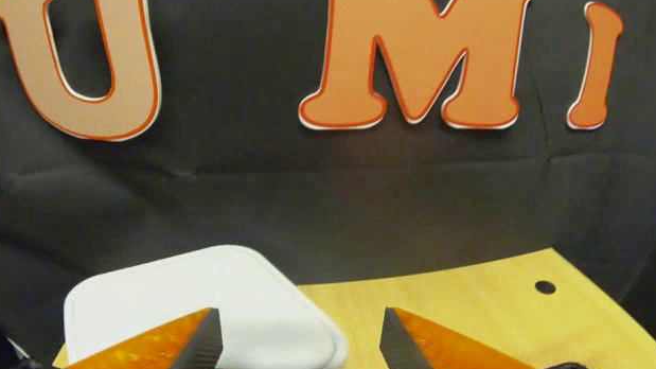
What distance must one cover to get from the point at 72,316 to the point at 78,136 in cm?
32.5

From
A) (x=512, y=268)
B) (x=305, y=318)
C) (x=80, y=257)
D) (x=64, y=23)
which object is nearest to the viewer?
(x=305, y=318)

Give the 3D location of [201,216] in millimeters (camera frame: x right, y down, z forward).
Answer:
(-206, 62, 528)

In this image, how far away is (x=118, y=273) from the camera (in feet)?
0.97

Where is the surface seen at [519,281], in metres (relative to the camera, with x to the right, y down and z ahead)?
(0.455, 0.259, 0.679)

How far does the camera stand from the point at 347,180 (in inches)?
20.57

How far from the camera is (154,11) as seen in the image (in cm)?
33.0

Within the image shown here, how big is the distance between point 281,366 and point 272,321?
0.05 metres

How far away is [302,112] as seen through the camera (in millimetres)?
440

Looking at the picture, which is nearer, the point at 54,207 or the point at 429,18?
the point at 429,18

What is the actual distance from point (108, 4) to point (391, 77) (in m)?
0.39

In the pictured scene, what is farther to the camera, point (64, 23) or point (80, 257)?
point (80, 257)

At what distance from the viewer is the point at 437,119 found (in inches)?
19.04

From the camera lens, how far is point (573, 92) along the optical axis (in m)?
0.50

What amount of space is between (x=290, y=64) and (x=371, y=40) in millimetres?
111

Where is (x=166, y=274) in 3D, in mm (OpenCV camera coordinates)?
(-160, 105, 305)

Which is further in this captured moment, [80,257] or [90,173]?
[80,257]

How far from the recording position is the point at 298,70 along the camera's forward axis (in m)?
0.41

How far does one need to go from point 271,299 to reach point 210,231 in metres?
0.31

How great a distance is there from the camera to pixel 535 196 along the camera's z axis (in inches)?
24.62

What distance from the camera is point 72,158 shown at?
0.44m

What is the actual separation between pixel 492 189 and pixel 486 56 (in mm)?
281

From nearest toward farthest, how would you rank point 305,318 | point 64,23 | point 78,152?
point 305,318
point 64,23
point 78,152
